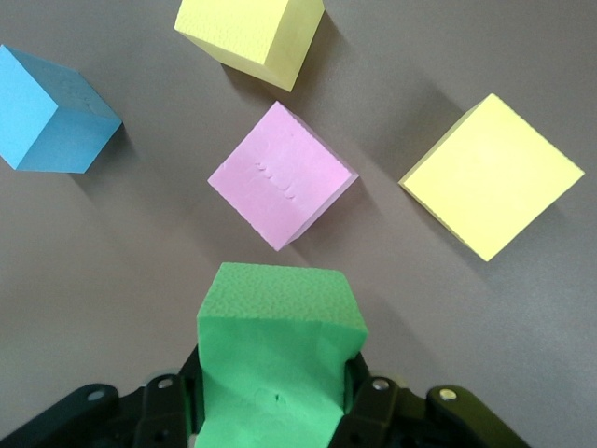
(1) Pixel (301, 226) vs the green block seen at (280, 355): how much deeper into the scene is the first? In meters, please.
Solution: By about 0.08 m.
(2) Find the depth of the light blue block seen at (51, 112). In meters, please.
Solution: It's about 0.24 m away.
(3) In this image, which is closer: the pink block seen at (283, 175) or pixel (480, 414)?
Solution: Pixel (480, 414) is in front.
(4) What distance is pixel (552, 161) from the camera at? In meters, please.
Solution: Estimated at 0.18 m.
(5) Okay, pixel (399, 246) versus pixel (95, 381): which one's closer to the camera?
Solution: Closer: pixel (399, 246)
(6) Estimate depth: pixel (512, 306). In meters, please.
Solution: Looks like 0.24 m.
